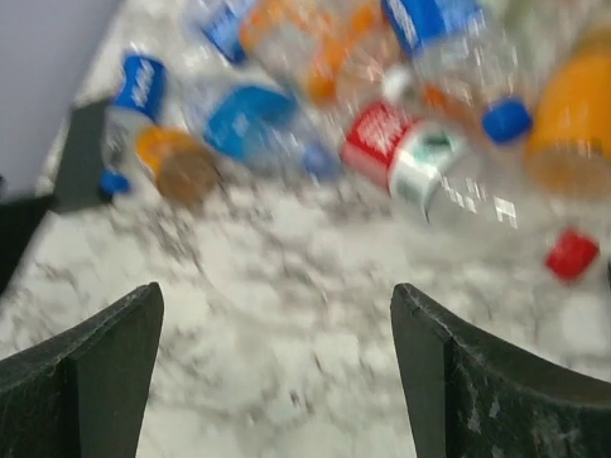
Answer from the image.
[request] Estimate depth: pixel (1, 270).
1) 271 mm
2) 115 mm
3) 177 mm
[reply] 1
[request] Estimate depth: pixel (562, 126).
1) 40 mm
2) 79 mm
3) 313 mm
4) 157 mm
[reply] 3
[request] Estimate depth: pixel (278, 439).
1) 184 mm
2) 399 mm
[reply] 2
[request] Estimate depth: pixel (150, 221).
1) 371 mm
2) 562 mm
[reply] 2
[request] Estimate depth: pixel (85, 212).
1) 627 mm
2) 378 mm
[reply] 1
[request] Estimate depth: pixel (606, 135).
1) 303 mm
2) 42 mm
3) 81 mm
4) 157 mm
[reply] 1
